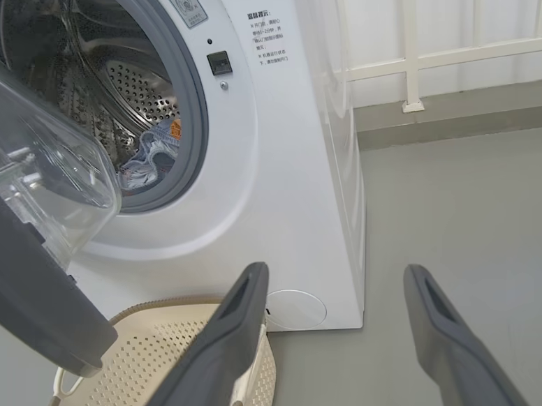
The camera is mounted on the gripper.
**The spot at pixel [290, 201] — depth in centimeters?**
41.1 cm

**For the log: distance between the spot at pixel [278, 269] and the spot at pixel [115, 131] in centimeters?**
44.8 cm

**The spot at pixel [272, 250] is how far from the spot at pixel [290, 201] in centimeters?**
8.6 cm

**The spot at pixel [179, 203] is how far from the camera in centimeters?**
47.9 cm

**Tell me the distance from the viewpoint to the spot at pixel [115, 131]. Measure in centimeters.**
70.9 cm

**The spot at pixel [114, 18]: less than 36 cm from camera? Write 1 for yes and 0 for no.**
0

